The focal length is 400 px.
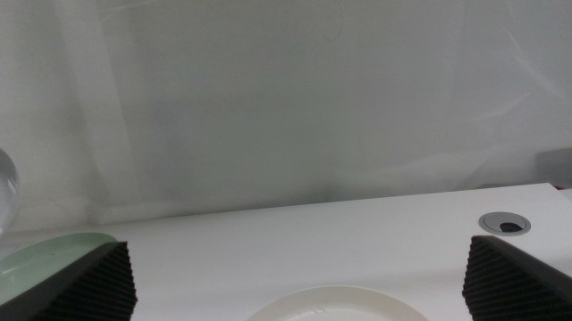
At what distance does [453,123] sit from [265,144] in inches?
11.05

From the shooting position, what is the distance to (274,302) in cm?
39.1

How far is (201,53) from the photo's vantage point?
1.817 ft

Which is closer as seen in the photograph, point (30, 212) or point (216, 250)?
point (216, 250)

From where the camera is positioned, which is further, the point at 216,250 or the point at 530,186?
the point at 530,186

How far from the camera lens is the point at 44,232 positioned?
660mm

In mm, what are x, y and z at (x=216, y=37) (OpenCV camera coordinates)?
(-86, -170, 547)

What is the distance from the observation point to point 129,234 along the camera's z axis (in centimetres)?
60.4

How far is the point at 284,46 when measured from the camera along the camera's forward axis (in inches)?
21.79

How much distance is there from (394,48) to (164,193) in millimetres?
403

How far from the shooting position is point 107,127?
590 millimetres

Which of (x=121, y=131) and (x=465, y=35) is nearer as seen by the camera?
(x=465, y=35)

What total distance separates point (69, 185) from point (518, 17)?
69.8 centimetres

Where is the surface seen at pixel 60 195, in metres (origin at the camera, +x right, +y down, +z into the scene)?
(-0.345, 0.052, 0.636)

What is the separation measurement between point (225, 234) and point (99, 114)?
251 mm

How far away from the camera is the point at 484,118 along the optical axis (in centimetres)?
60.2

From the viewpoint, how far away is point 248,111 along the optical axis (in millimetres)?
586
